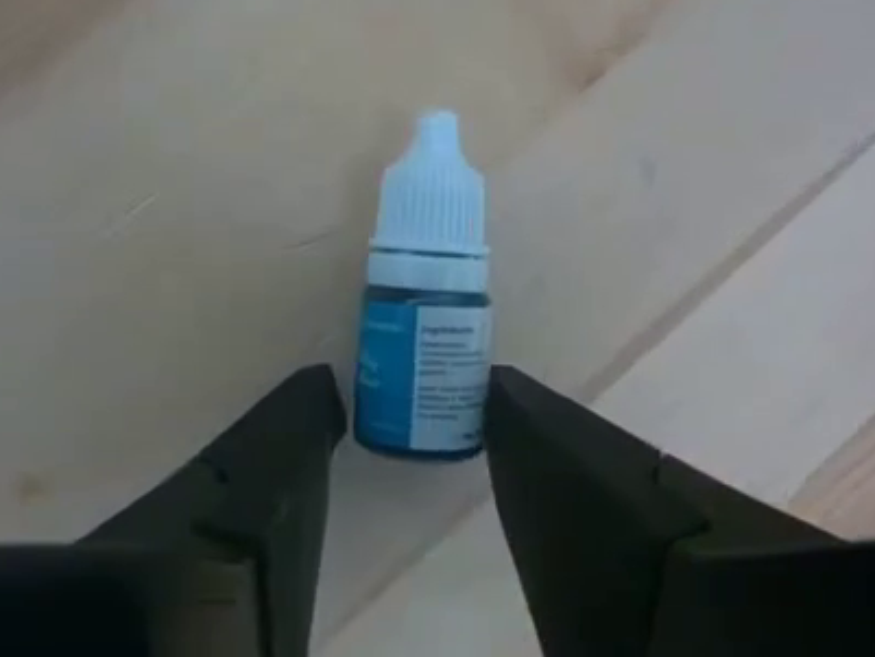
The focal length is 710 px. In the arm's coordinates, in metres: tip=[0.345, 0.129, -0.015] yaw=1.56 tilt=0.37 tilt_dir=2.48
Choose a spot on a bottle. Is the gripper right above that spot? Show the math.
Bottle: pixel (424, 330)
Where the gripper would land: (406, 390)
Error right in the image ≈ -0.003 m
Error up in the image ≈ 0.012 m
Image right, in the arm's axes = (cos(yaw), sin(yaw)) = (cos(1.56), sin(1.56)) = (0.011, 1.000)
Image up, in the arm's axes = (-sin(yaw), cos(yaw)) = (-1.000, 0.011)
Move = error right * image right + error up * image up = -0.003 * (0.011, 1.000) + 0.012 * (-1.000, 0.011) = (-0.012, -0.003) m
Goal = tip + move = (0.345, 0.129) + (-0.012, -0.003) = (0.333, 0.126) m
Distance to move = sqrt((-0.012)^2 + (-0.003)^2) = 0.012 m
Lined up (within 0.02 m)? 0.012 < 0.02, so yes
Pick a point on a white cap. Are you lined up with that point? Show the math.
White cap: pixel (428, 256)
Where the gripper would land: (406, 390)
Error right in the image ≈ -0.001 m
Error up in the image ≈ 0.022 m
Image right, in the arm's axes = (cos(yaw), sin(yaw)) = (cos(1.56), sin(1.56)) = (0.011, 1.000)
Image up, in the arm's axes = (-sin(yaw), cos(yaw)) = (-1.000, 0.011)
Move = error right * image right + error up * image up = -0.001 * (0.011, 1.000) + 0.022 * (-1.000, 0.011) = (-0.022, -0.001) m
Goal = tip + move = (0.345, 0.129) + (-0.022, -0.001) = (0.323, 0.128) m
Distance to move = sqrt((-0.022)^2 + (-0.001)^2) = 0.022 m
Lined up (within 0.02 m)? 0.022 >= 0.02, so no
